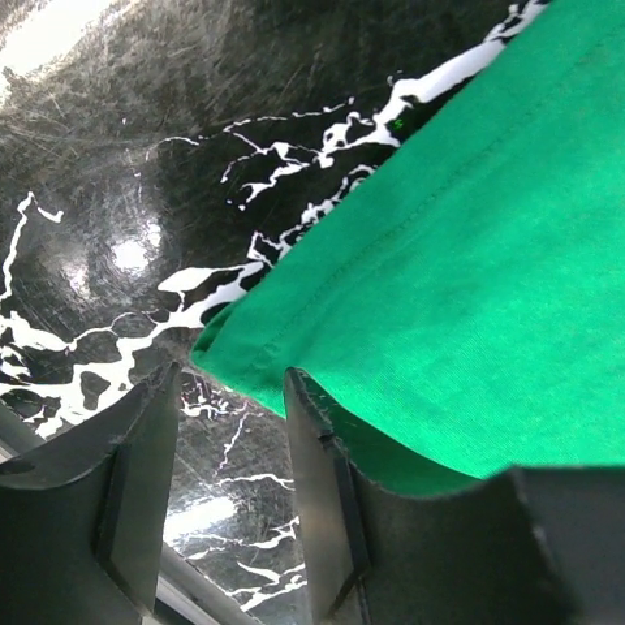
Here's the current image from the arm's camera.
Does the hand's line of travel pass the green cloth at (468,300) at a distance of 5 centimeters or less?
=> no
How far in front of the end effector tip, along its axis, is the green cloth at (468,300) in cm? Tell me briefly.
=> Something like 1.4 centimeters.
